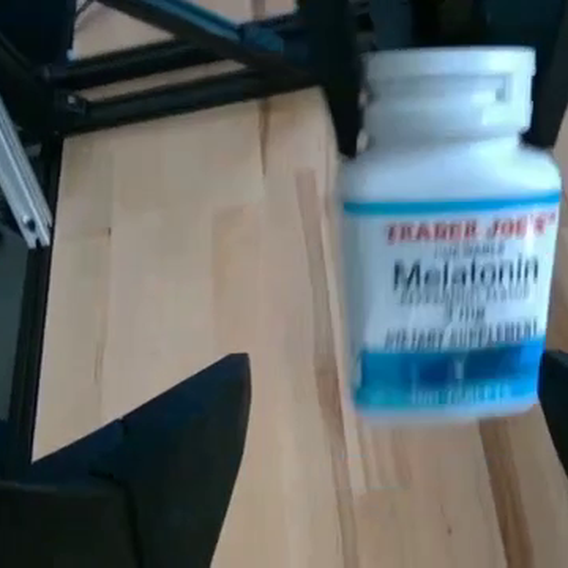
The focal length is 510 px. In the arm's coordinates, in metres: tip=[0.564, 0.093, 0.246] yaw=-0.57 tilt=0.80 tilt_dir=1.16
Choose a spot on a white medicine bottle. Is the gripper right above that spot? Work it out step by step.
White medicine bottle: pixel (447, 188)
Spot straight below the gripper: (403, 372)
Offset right in the picture ≈ 0.011 m
Offset up in the picture ≈ 0.029 m
Picture right, in the arm's axes = (cos(yaw), sin(yaw)) = (cos(-0.57), sin(-0.57)) = (0.842, -0.540)
Picture up, in the arm's axes = (-sin(yaw), cos(yaw)) = (0.540, 0.842)
Move = offset right * picture right + offset up * picture up = 0.011 * (0.842, -0.540) + 0.029 * (0.540, 0.842) = (0.025, 0.018) m
New position = tip + move = (0.564, 0.093) + (0.025, 0.018) = (0.589, 0.111) m
Distance to move = sqrt(0.025^2 + 0.018^2) = 0.031 m
Lined up (within 0.02 m)? 0.031 >= 0.02, so no
